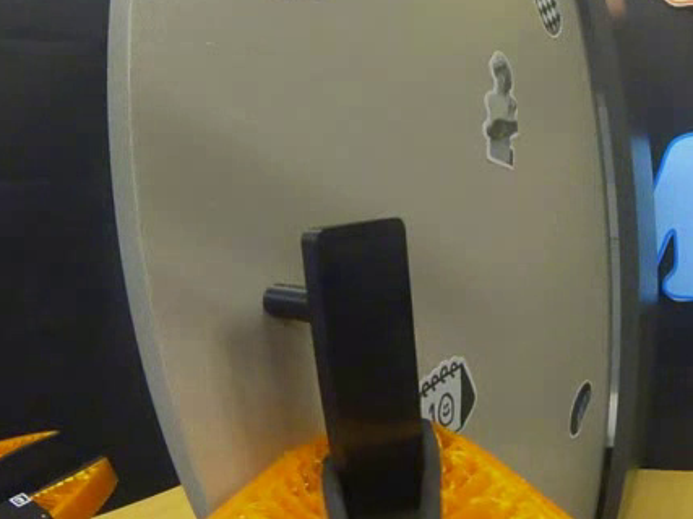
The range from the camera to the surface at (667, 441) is 66.4 cm.
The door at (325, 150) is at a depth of 14.3 cm.
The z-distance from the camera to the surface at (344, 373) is 11.0 cm.
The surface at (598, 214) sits 31.5 cm from the camera.
